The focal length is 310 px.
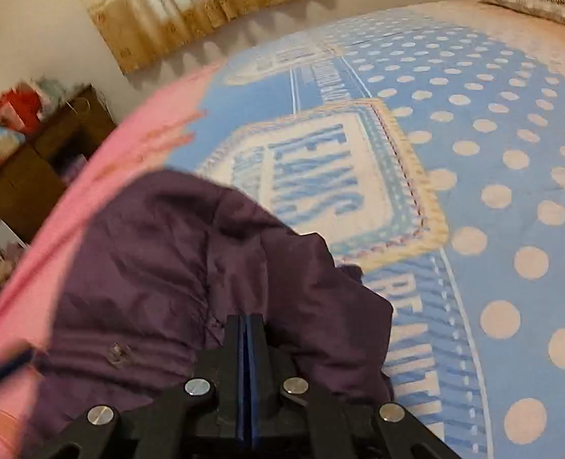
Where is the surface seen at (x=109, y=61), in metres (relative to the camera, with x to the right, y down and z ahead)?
(-1.189, -1.245, 1.772)

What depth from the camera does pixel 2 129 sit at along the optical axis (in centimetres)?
135.3

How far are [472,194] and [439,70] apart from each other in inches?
13.23

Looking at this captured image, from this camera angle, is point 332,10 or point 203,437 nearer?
point 203,437

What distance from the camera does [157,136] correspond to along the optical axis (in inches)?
28.11

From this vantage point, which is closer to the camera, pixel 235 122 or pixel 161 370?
pixel 161 370

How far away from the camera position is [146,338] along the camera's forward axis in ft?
0.430

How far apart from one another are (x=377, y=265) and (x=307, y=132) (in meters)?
0.263

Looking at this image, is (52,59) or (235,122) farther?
(52,59)

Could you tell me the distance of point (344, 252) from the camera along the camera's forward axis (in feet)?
0.924

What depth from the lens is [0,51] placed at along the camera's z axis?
1.430 meters

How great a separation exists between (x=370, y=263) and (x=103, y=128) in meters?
2.307

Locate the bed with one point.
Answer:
(514,199)

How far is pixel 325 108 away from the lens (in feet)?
1.609

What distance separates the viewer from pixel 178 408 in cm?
6.5

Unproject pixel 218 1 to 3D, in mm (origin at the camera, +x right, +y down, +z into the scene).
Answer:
(-326, -1401, 1518)

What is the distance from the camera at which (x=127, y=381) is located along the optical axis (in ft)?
0.383

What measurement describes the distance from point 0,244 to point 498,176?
2.208 metres
